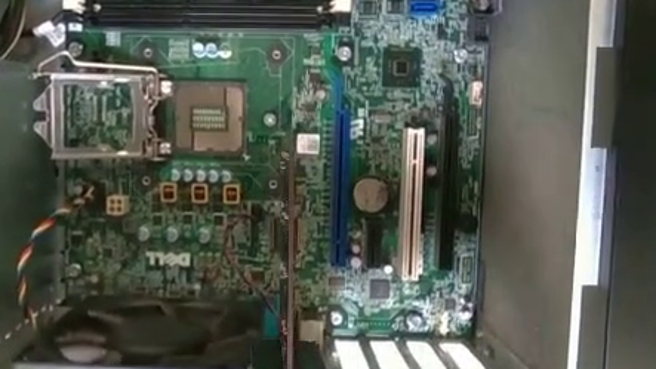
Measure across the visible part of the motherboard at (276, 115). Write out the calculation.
True size ≈ 24.8 cm
Edges: (45, 100), (482, 130)
Size in pixels = sqrt((482 - 45)^2 + (130 - 100)^2) = 438 px
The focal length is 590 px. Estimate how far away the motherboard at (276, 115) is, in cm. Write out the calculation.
Depth = focal length * true size / size in pixels = 590 * 24.8 / 438 = 33.4 cm
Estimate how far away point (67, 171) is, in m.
0.350
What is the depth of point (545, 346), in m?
0.261
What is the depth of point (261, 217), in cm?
34.8
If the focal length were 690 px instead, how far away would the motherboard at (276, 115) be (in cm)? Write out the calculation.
Depth = focal length * true size / size in pixels = 690 * 24.8 / 438 = 39.1 cm
